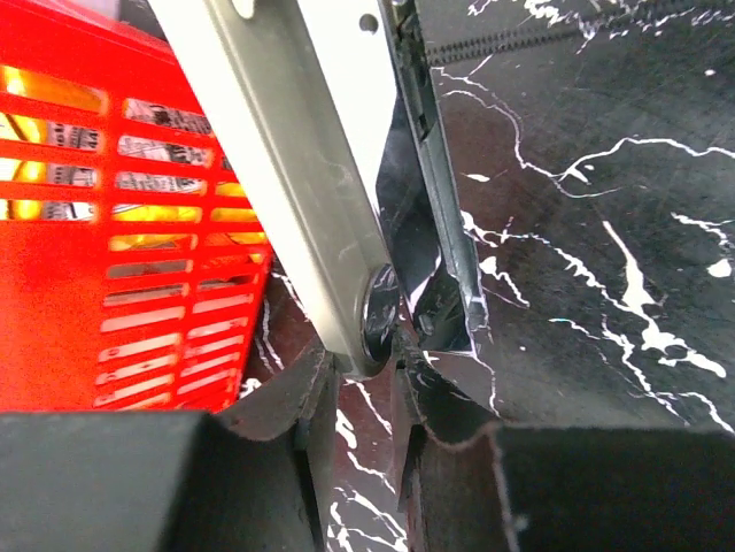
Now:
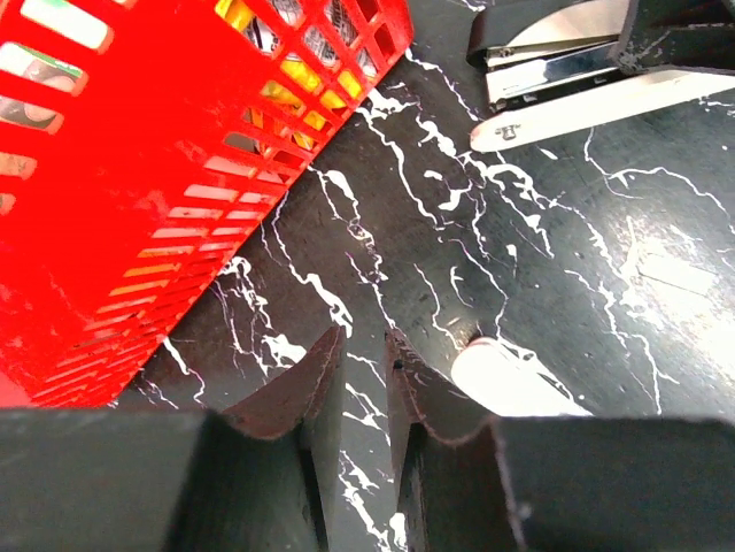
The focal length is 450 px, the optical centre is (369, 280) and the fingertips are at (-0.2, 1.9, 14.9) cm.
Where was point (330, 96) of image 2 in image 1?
[226, 211]
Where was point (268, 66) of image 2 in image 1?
[97, 229]
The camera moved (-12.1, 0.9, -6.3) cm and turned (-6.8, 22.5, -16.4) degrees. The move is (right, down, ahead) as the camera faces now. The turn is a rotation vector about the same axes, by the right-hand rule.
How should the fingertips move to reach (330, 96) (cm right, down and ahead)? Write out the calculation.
Match in image 1: (226, 211)
Lens distortion: small
Without the rotation = (226, 211) rotated by (6.8, -22.5, 16.4) degrees = (27, 53)
Parallax in x = 27 - 330 = -303 px
Pixels from centre = 27 - 369 = -342 px
Depth = (focal length * move right - pixels from centre * move ahead) / parallax = (450 * (-12.1) - (-342) * (-6.3)) / (-303) = (-5445 - 2154.6) / (-303) = -7599.6 / (-303) = 25.1 cm
Right of the camera = (x - centre x) * depth / focal length = (330 - 369) * 25.1 / 450 = -2.2 cm
Down from the camera = (y - centre y) * depth / focal length = (96 - 280) * 25.1 / 450 = -10.3 cm
Offset = (right, down, depth) - fingertips = (-2.2, -10.3, 25.1) - (-0.2, 1.9, 14.9) = (-2.0, -12.2, 10.2) cm
Is that point where the fingertips would close? no
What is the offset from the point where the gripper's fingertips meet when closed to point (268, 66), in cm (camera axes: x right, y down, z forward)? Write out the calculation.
Match in image 1: (97, 229)
Lens distortion: small
Without the rotation = (97, 229) rotated by (6.8, -22.5, 16.4) degrees = (-206, -7)
Parallax in x = -206 - 268 = -474 px
Pixels from centre = -206 - 369 = -575 px
Depth = (focal length * move right - pixels from centre * move ahead) / parallax = (450 * (-12.1) - (-575) * (-6.3)) / (-474) = (-5445 - 3622.5) / (-474) = -9067.5 / (-474) = 19.1 cm
Right of the camera = (x - centre x) * depth / focal length = (268 - 369) * 19.1 / 450 = -4.3 cm
Down from the camera = (y - centre y) * depth / focal length = (66 - 280) * 19.1 / 450 = -9.1 cm
Offset = (right, down, depth) - fingertips = (-4.3, -9.1, 19.1) - (-0.2, 1.9, 14.9) = (-4.1, -11.0, 4.2) cm
Is that point where the fingertips would close? no
